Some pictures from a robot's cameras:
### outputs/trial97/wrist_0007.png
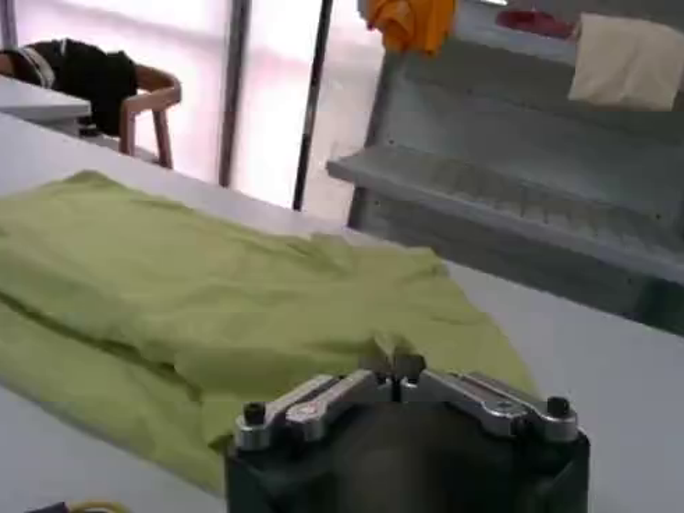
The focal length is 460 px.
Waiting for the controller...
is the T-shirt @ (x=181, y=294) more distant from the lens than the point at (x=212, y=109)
No.
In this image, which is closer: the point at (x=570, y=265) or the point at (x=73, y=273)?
point at (x=73, y=273)
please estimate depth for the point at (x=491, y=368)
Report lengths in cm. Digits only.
34.8
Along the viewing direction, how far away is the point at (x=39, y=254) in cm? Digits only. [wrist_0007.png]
36.4
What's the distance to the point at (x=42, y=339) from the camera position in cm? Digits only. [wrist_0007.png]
30.3
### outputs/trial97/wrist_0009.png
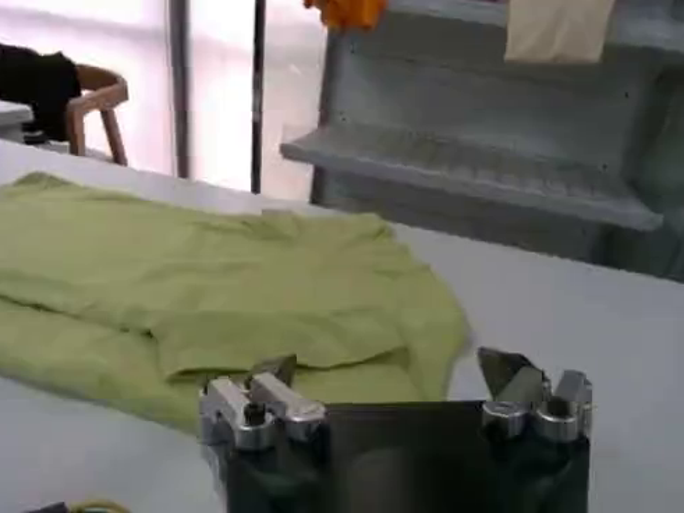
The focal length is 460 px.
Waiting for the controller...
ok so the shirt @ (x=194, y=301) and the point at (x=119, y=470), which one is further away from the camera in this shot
shirt @ (x=194, y=301)
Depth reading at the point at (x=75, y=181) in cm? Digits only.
60.1
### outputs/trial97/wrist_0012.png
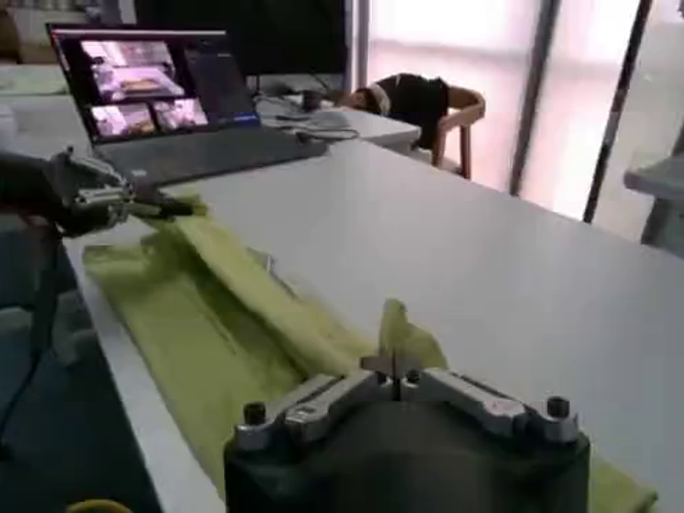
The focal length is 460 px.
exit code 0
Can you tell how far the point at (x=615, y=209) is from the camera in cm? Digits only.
143.1
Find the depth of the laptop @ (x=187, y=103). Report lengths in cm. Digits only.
100.9
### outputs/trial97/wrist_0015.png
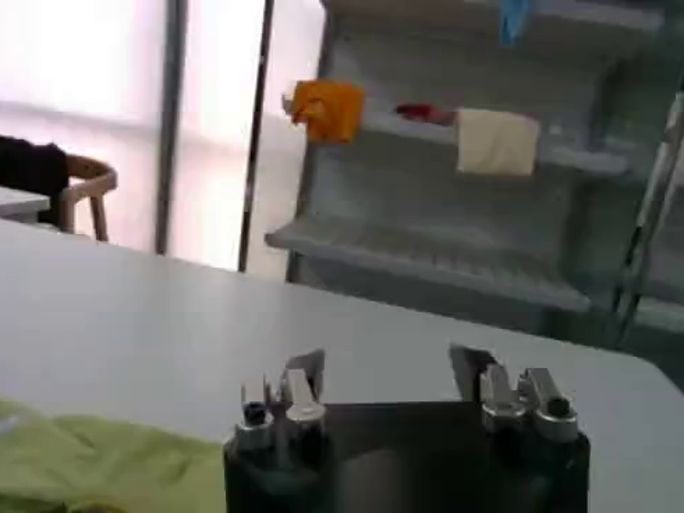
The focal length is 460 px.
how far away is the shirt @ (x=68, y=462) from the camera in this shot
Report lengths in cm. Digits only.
32.6
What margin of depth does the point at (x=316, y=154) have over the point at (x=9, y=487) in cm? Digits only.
132.3
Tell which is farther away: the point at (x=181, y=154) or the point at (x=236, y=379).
point at (x=181, y=154)
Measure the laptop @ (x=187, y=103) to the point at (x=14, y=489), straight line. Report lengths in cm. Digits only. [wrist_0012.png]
101.6
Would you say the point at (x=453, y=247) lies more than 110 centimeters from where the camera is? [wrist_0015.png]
Yes.
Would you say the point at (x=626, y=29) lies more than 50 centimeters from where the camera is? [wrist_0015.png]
Yes.
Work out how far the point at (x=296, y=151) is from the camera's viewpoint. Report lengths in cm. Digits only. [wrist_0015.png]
165.3
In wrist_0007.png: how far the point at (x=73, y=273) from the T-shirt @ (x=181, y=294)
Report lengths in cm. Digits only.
7.5
